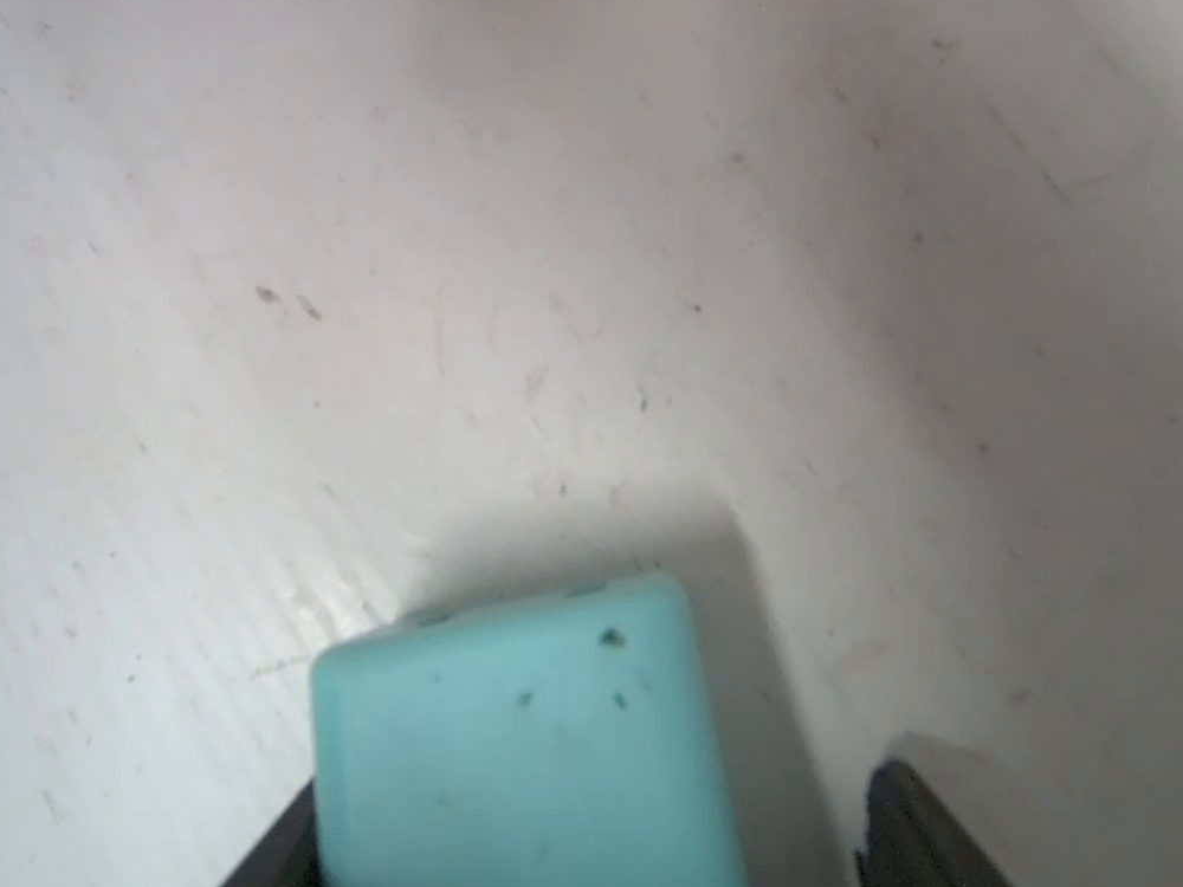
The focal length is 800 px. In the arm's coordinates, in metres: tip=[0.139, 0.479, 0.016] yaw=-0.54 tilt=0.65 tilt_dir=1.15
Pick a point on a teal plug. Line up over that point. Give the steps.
Teal plug: at (524, 759)
Spot straight below the gripper: (603, 804)
Gap right in the image ~ -0.005 m
Gap up in the image ~ 0.011 m
Image right, in the arm's axes = (cos(yaw), sin(yaw)) = (cos(-0.54), sin(-0.54)) = (0.858, -0.514)
Image up, in the arm's axes = (-sin(yaw), cos(yaw)) = (0.514, 0.858)
Move = gap right * image right + gap up * image up = -0.005 * (0.858, -0.514) + 0.011 * (0.514, 0.858) = (0.001, 0.012) m
Goal = tip + move = (0.139, 0.479) + (0.001, 0.012) = (0.140, 0.491) m
Length of the move = sqrt(0.001**2 + 0.012**2) = 0.012 m
Already lined up (within 0.02 m)? 0.012 < 0.02, so yes
